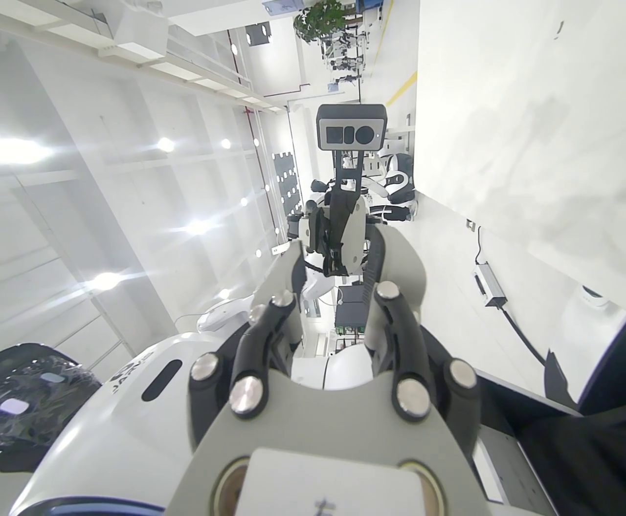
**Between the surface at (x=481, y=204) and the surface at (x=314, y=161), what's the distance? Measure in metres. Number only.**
7.197

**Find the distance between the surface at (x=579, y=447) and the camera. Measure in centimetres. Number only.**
39.9

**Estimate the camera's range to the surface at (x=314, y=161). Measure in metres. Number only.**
7.023

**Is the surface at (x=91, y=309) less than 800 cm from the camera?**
Yes.

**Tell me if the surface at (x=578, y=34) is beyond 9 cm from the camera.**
Yes.

